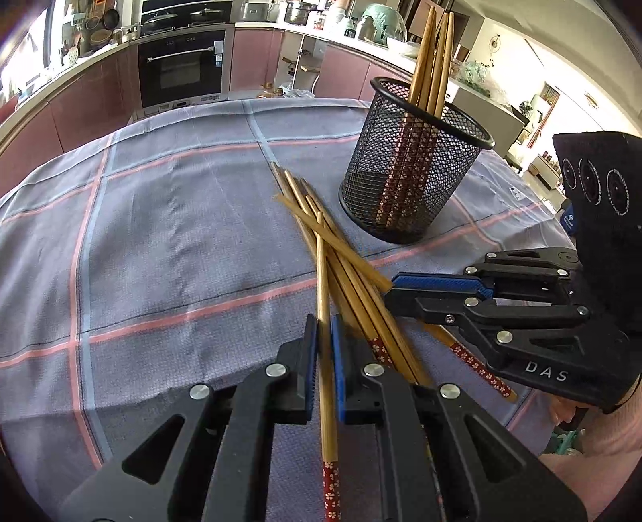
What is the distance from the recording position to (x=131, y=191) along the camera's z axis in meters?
0.149

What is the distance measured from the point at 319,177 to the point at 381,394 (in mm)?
176

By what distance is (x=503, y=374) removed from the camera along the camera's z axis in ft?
0.233

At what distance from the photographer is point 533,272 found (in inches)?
4.02

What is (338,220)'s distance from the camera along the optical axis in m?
0.178

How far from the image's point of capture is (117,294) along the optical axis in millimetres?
107

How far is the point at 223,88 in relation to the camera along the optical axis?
170.7 cm

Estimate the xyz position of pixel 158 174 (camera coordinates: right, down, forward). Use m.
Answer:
(-0.138, -0.072, 0.164)

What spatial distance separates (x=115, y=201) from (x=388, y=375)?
0.215 metres

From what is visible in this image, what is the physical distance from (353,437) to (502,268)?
12.3 cm

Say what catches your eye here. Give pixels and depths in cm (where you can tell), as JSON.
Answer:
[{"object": "bamboo chopstick", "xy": [322, 273], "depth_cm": 14.0}, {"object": "oven", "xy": [181, 68]}, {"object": "grey-blue checked tablecloth", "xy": [161, 241], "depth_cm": 13.4}, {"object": "black mesh cup", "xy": [409, 161]}]

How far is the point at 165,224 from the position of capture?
141 millimetres

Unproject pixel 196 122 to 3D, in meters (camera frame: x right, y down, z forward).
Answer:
(-0.135, -0.146, 0.209)

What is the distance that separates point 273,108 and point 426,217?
0.719 ft

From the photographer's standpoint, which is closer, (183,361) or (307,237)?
(183,361)

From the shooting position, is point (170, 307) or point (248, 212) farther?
point (248, 212)

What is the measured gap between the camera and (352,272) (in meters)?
0.148

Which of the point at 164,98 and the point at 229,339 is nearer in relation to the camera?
the point at 229,339
